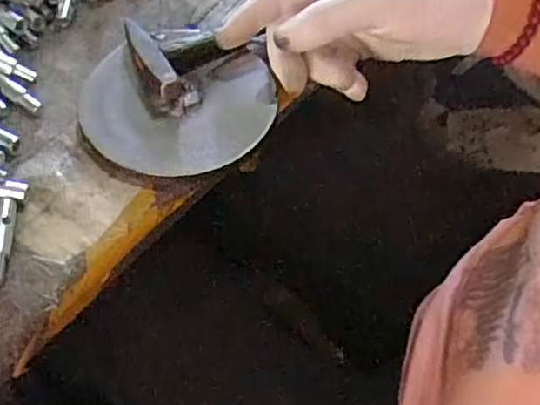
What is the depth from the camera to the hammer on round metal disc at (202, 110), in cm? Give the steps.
Edge pixels: (78, 102), (278, 102)
Physical size across the view ≈ 13.0 cm
Size in pixels = 278 − 78 = 200 px
Focal length ≈ 640 px
Distance from the camera = focal length × physical size ÷ size in pixels = 640 × 13.0 ÷ 200 = 41.6 cm
